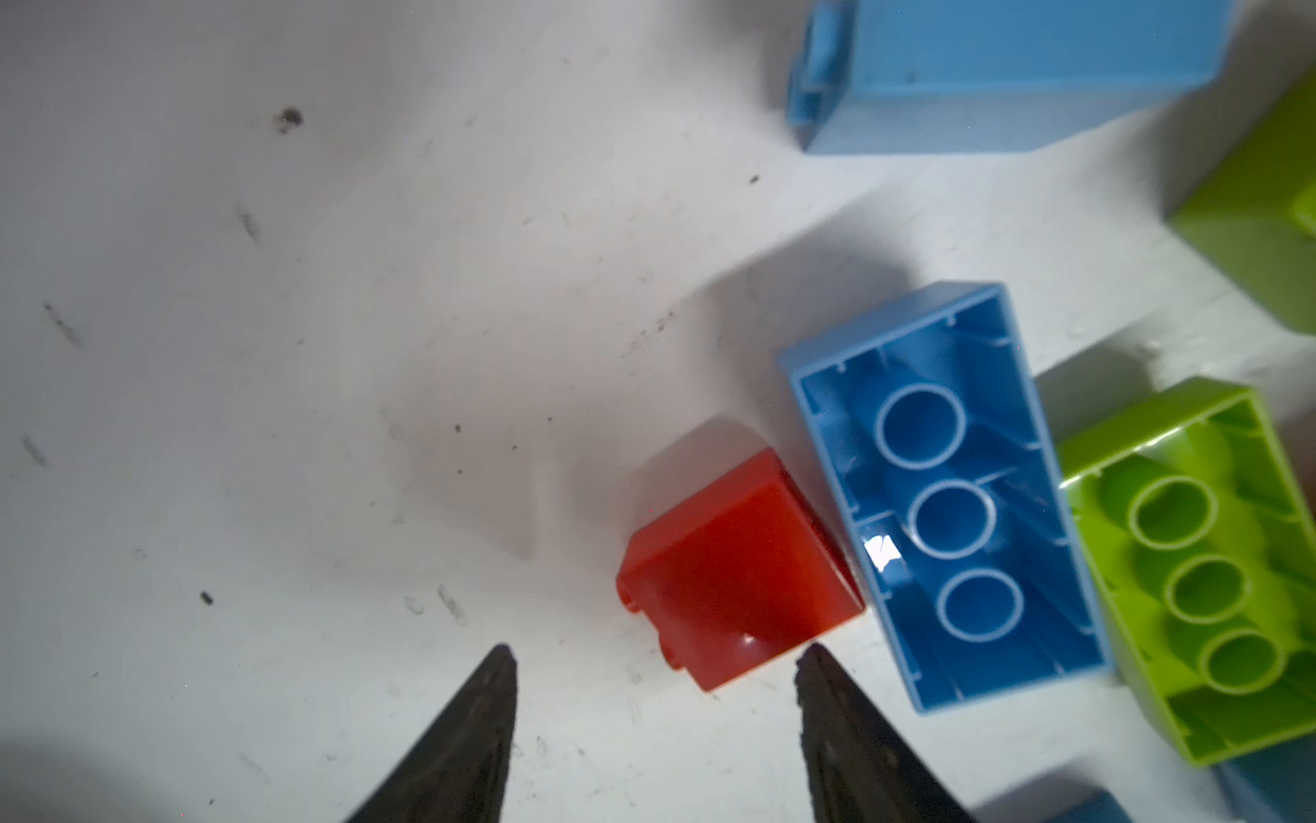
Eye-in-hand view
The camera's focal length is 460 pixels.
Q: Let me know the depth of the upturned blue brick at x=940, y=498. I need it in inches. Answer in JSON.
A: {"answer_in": 3.2}
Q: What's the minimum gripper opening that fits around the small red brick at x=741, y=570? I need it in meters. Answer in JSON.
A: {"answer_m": 0.040}
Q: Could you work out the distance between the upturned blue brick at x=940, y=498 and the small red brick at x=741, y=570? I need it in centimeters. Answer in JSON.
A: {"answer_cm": 3.8}
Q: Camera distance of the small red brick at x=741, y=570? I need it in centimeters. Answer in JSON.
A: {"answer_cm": 9.3}
